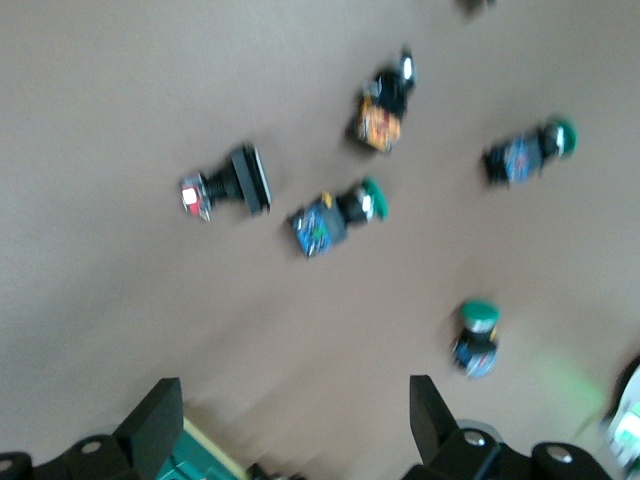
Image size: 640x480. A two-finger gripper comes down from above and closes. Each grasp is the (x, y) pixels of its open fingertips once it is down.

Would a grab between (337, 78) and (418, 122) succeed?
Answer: Yes

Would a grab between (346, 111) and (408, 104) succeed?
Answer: Yes

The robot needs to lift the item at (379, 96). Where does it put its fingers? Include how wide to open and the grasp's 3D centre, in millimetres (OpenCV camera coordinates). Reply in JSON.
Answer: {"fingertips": [[350, 87], [408, 111]], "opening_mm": 56, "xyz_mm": [48, -116, 315]}

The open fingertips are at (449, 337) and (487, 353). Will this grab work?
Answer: Yes

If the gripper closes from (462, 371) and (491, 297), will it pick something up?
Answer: Yes

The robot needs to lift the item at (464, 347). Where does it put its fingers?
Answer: [[450, 339], [497, 328]]

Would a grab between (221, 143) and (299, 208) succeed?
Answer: No

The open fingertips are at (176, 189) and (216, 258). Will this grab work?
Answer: No

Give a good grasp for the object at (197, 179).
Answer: [[173, 204], [270, 165]]

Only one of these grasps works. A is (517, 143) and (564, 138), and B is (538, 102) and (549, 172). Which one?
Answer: B

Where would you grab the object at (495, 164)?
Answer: [[498, 126], [535, 175]]

